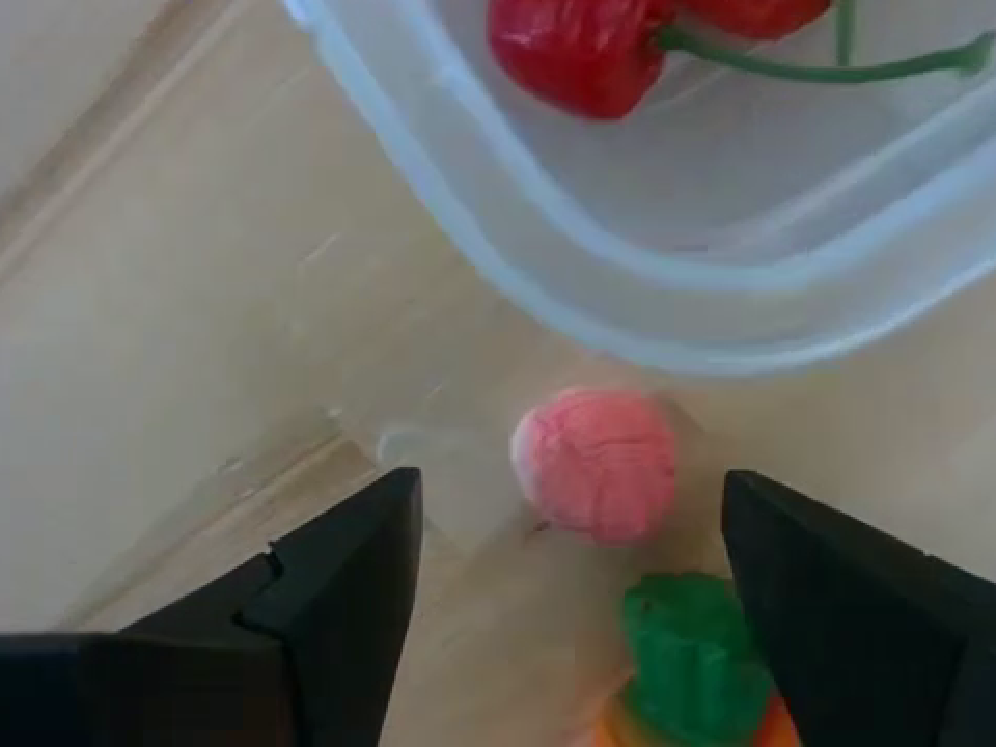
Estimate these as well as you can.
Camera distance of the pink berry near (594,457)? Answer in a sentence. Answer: It's about 11.5 centimeters away.
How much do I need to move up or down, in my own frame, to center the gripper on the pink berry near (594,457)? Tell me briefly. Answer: Around 0.3 centimeters up, I think.
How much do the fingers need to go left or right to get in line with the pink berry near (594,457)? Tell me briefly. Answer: From here, 0.4 centimeters right.
